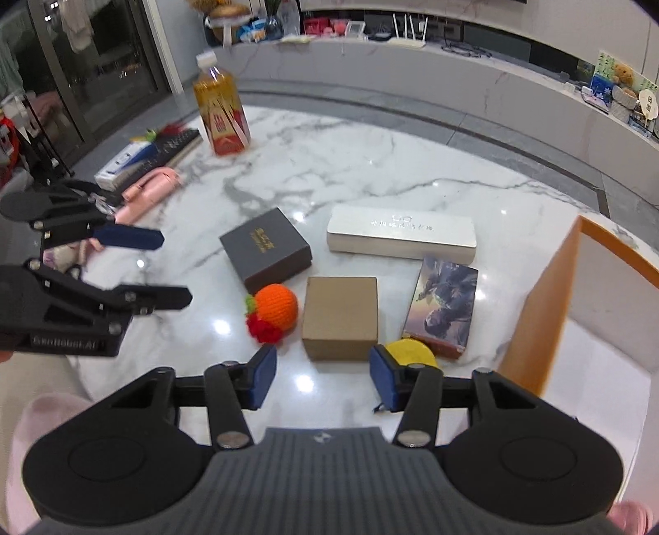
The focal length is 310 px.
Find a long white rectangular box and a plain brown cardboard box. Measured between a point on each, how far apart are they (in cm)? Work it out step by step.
Long white rectangular box: at (402, 239), depth ≈ 29.2 cm
Plain brown cardboard box: at (341, 317), depth ≈ 23.2 cm
Difference across the image ≈ 9.2 cm
Depth difference = 29.2 - 23.2 = 6.0 cm
Total distance = sqrt(difference across the image^2 + depth difference^2) = sqrt(9.2^2 + 6.0^2) = 11.0 cm
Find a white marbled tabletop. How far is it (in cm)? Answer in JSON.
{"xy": [371, 165], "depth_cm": 41.6}
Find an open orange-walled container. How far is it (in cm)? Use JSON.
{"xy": [540, 301], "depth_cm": 20.7}
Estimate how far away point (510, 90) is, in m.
1.061
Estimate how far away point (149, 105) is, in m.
1.991
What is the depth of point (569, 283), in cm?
15.0
